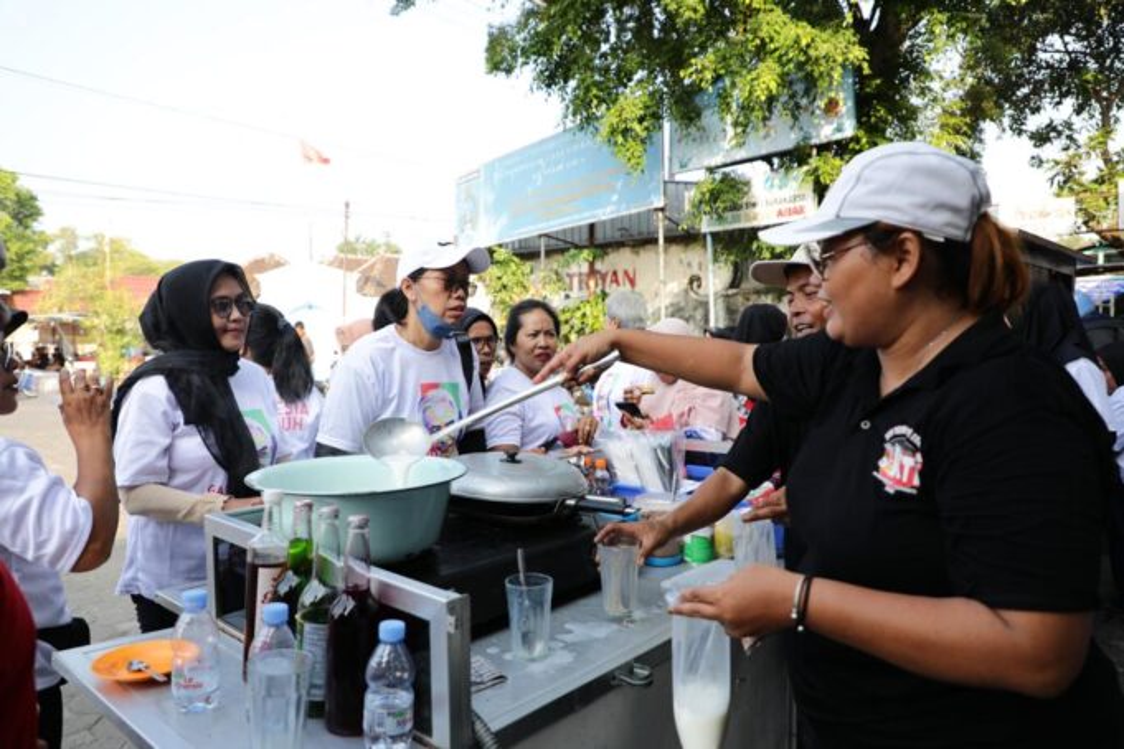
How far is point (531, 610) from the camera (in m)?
1.46
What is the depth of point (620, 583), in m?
1.67
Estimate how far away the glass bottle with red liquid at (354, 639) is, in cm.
117.8
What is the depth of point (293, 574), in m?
1.30
